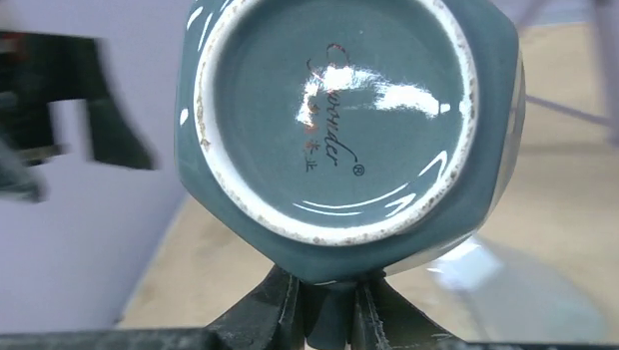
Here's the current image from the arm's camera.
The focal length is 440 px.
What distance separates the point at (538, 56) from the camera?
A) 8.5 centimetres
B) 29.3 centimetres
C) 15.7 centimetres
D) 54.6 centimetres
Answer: D
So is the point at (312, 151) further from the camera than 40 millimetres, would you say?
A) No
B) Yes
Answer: B
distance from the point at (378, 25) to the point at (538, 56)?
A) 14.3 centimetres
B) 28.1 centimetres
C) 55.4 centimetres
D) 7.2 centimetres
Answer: C
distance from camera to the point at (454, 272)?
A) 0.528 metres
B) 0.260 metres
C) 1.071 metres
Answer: B
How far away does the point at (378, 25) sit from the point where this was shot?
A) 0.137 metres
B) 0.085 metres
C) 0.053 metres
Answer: B
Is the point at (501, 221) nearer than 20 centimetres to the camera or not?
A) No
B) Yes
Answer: A
